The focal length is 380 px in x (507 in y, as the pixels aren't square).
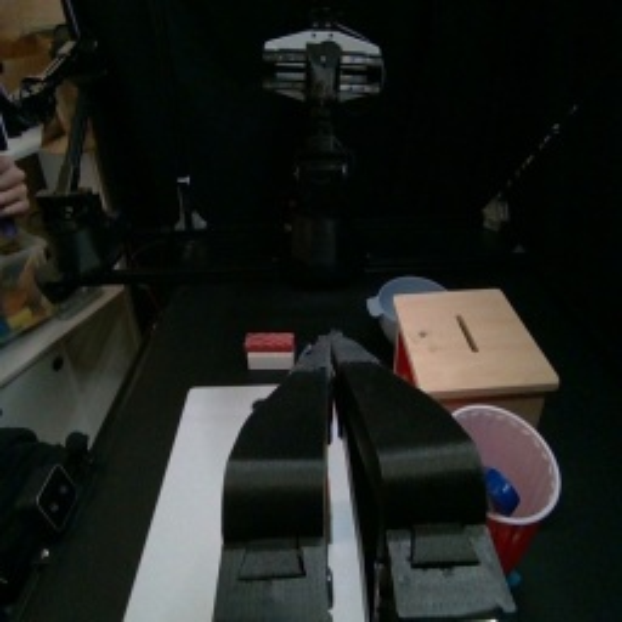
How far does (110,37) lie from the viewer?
2.535 feet

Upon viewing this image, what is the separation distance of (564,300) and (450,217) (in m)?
0.322

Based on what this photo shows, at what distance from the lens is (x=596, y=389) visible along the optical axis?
0.537 m

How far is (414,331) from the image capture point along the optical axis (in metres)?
0.432

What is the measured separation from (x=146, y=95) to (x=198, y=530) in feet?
2.336

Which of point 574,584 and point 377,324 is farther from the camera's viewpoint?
point 377,324

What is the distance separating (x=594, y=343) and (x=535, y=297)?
0.386ft

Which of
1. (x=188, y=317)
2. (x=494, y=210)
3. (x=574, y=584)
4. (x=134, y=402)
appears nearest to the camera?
(x=574, y=584)

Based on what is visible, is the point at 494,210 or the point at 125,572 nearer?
the point at 125,572

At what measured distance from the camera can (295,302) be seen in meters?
0.693

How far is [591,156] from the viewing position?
64.7 centimetres

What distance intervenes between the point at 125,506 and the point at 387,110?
0.757 metres

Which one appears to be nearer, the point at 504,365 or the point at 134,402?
the point at 504,365

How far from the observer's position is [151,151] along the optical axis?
86.3 centimetres

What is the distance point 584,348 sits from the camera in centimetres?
60.0

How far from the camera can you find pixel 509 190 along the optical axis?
35.86 inches

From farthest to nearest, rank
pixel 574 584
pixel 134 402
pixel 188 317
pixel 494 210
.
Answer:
pixel 494 210
pixel 188 317
pixel 134 402
pixel 574 584

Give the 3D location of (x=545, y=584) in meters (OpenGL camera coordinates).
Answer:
(0.221, -0.194, -0.358)

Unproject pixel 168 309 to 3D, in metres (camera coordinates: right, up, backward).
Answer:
(-0.259, 0.003, -0.680)

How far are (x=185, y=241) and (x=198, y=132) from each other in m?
0.185

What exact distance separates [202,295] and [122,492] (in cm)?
33.4

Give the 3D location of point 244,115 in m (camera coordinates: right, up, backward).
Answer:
(-0.154, 0.326, -0.840)

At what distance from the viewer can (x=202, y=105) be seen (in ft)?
2.715
